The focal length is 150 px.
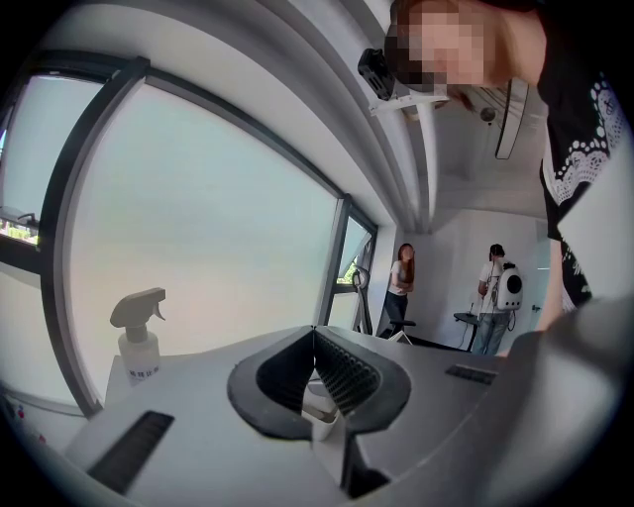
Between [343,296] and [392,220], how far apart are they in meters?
1.11

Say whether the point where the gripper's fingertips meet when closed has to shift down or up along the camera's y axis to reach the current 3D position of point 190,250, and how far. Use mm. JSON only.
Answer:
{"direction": "up", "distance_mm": 73}

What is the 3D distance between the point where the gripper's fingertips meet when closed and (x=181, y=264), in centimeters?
75.9

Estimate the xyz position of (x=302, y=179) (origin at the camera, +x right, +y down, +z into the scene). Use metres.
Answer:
(-0.092, -0.557, 1.043)

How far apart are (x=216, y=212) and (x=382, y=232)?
1954 mm

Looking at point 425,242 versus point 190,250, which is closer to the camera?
point 190,250

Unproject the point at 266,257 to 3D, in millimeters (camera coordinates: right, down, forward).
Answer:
(-299, 23, 904)

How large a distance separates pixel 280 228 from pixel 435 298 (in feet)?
8.77

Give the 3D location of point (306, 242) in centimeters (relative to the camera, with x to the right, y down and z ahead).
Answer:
(-6.5, -9.4, 114.7)

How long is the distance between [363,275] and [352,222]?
0.94m

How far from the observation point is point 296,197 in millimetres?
1021

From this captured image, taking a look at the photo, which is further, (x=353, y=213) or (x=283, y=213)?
(x=353, y=213)

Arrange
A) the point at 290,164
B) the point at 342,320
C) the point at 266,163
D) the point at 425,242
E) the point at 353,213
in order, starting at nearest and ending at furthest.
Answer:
the point at 266,163 < the point at 290,164 < the point at 353,213 < the point at 342,320 < the point at 425,242

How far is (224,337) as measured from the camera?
72.2cm

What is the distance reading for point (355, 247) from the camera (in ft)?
6.61

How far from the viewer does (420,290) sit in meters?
2.25

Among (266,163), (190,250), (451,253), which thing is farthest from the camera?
(451,253)

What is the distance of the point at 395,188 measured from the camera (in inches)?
55.03

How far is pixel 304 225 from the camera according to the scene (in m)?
1.11

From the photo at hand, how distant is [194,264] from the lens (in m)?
0.60

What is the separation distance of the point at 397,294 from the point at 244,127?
222.6 centimetres

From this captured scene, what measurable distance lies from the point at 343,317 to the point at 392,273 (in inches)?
33.69

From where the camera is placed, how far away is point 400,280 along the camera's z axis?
1.74 metres

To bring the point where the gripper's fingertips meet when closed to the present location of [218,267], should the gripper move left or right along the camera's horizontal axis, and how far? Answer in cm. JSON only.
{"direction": "left", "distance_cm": 50.2}

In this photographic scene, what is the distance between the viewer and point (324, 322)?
1.24 meters

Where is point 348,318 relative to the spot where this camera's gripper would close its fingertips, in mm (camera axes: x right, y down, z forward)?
(426, 787, 1731)

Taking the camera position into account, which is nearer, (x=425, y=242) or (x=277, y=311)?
(x=277, y=311)
